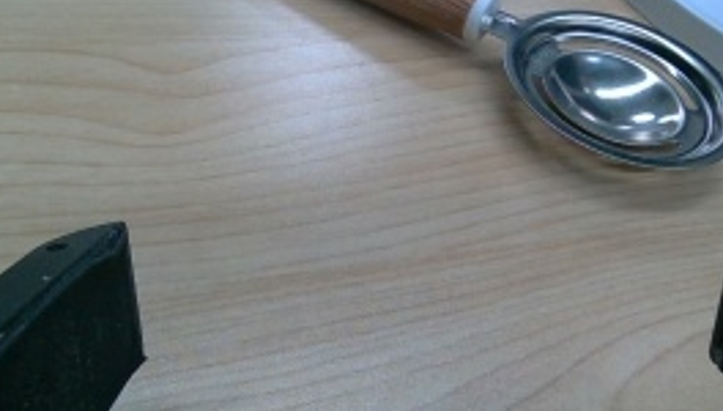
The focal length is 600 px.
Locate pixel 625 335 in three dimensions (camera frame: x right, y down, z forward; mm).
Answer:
(61, 30, 136)

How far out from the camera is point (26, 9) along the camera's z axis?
17.8 cm

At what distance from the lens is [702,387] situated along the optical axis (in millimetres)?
129

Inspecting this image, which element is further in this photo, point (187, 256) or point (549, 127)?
point (549, 127)

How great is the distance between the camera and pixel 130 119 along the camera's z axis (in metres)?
0.155

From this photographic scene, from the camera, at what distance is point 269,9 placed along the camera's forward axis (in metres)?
0.197

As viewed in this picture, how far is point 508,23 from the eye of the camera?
0.626ft

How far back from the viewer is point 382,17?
20.5cm

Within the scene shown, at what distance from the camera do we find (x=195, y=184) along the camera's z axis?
14.4 centimetres

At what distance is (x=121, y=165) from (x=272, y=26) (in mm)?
73

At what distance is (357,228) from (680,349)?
0.264ft

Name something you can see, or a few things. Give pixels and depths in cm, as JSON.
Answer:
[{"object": "scoop", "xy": [620, 83], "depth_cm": 18.1}]

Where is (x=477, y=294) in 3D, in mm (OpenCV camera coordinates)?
(27, 21, 136)

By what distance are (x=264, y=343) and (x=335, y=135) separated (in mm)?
66

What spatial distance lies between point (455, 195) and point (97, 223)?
0.286 ft

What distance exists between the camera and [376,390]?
11.7 cm

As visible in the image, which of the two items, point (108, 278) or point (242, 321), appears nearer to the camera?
point (108, 278)

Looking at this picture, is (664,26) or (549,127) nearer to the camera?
(549,127)
